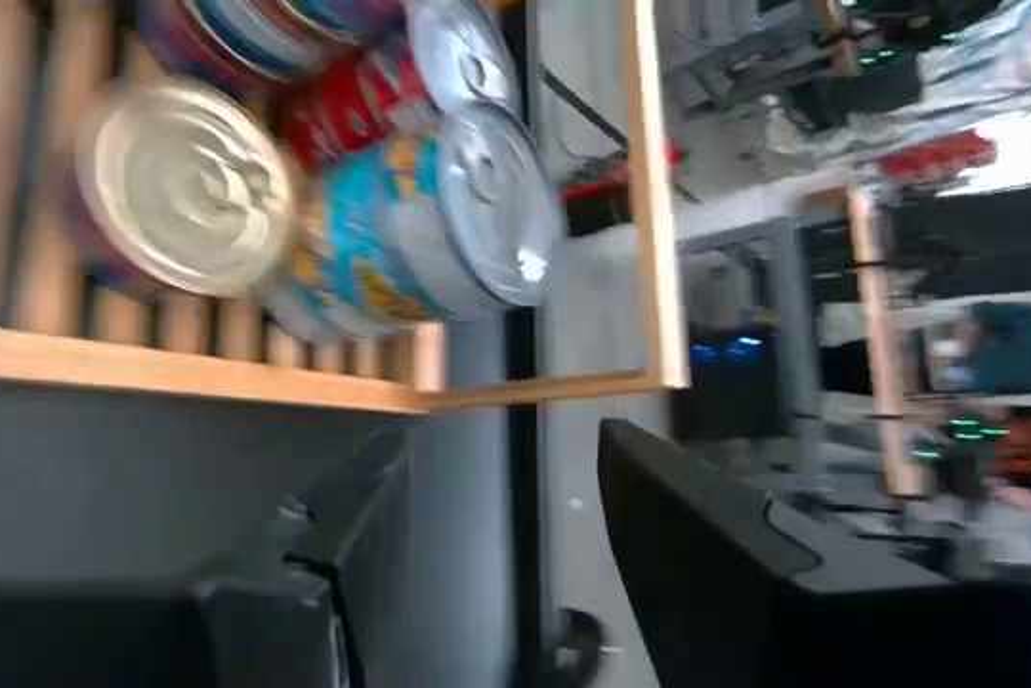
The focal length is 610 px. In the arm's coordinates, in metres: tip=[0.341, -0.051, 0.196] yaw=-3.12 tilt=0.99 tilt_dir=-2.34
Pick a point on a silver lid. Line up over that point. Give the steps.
Silver lid: pixel (184, 172)
Going straight down, the gripper lands at: (96, 484)
Offset right in the image ≈ 0.000 m
Offset up in the image ≈ 0.120 m
Image right, in the arm's axes = (cos(yaw), sin(yaw)) = (cos(-3.12), sin(-3.12)) = (-1.000, -0.022)
Image up, in the arm's axes = (-sin(yaw), cos(yaw)) = (0.022, -1.000)
Move = offset right × image right + offset up × image up = 0.000 × (-1.000, -0.022) + 0.120 × (0.022, -1.000) = (0.003, -0.120) m
New position = tip + move = (0.341, -0.051) + (0.003, -0.120) = (0.344, -0.171) m
Distance to move = √(0.003² + (-0.120)²) = 0.120 m
Lined up before the move (within 0.02 m)? 0.120 ≥ 0.02, so no
